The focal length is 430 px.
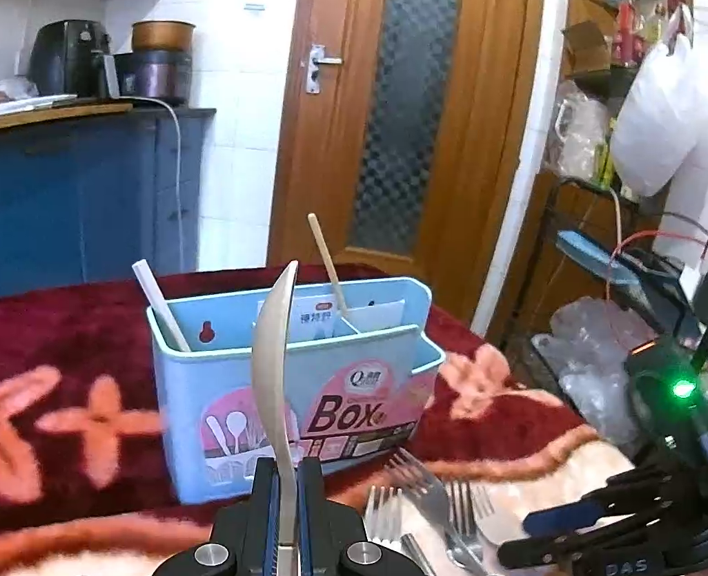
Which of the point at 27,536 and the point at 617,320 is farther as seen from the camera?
the point at 617,320

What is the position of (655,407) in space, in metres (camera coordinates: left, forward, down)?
(-0.132, 0.144, 0.043)

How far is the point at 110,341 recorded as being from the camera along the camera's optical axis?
1.118 feet

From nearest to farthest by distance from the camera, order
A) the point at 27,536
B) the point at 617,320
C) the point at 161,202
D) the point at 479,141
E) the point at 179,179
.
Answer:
the point at 27,536, the point at 617,320, the point at 161,202, the point at 179,179, the point at 479,141

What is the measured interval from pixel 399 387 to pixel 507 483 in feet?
0.394

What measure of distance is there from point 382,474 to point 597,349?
1.404 feet

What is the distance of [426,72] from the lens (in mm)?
1352

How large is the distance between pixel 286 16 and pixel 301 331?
4.815ft

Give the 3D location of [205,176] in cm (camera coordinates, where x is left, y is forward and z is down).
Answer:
(55.7, 155.3, -44.9)

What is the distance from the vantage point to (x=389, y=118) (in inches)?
55.68

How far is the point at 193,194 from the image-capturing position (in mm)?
1501

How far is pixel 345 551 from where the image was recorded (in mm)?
74

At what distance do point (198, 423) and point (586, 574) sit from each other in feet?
0.682

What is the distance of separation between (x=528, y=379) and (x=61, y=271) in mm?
958

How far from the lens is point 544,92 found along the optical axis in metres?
1.364

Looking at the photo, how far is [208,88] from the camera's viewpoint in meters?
1.424

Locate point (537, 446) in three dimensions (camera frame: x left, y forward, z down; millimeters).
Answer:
(-165, 329, 129)

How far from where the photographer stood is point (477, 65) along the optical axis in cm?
134.1

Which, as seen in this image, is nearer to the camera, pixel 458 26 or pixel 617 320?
pixel 617 320

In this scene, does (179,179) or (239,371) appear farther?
(179,179)

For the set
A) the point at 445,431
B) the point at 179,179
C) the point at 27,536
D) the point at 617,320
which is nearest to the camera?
the point at 27,536

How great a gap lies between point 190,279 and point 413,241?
1.204 metres

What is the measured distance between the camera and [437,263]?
1630 millimetres
